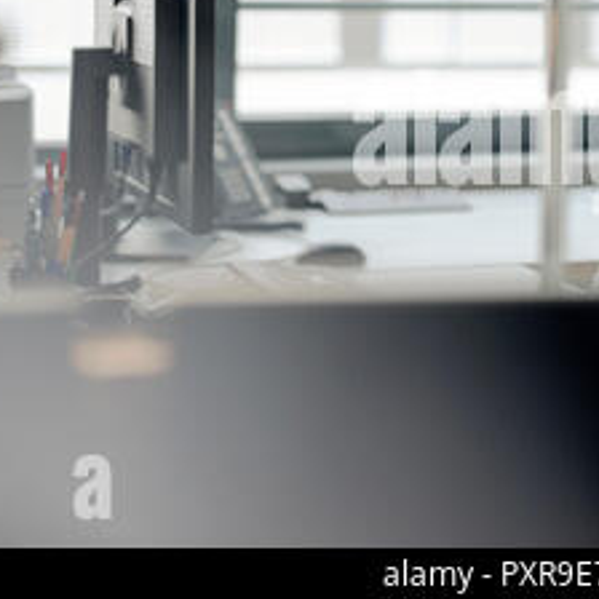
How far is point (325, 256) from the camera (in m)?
1.919
